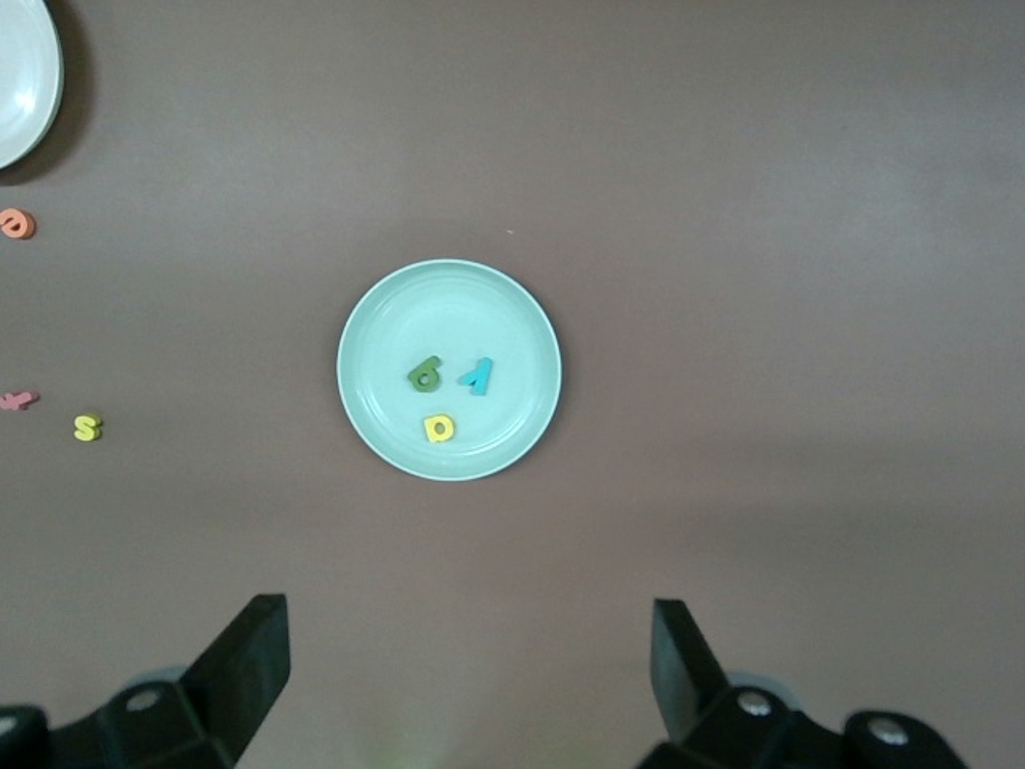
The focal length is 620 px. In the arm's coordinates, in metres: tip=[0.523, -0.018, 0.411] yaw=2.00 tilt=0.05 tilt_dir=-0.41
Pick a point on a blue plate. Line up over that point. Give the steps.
Blue plate: at (450, 364)
Where the gripper would land: (517, 385)
Error right in the picture ≈ -0.062 m
Error up in the picture ≈ 0.019 m
Picture right, in the arm's axes = (cos(yaw), sin(yaw)) = (cos(2.00), sin(2.00)) = (-0.416, 0.909)
Picture up, in the arm's axes = (-sin(yaw), cos(yaw)) = (-0.909, -0.416)
Move = error right × picture right + error up × picture up = -0.062 × (-0.416, 0.909) + 0.019 × (-0.909, -0.416) = (0.009, -0.064) m
Goal = tip + move = (0.523, -0.018) + (0.009, -0.064) = (0.532, -0.082) m
Length of the move = √(0.009² + (-0.064)²) = 0.065 m
Lined up already (within 0.02 m)? 0.065 ≥ 0.02, so no
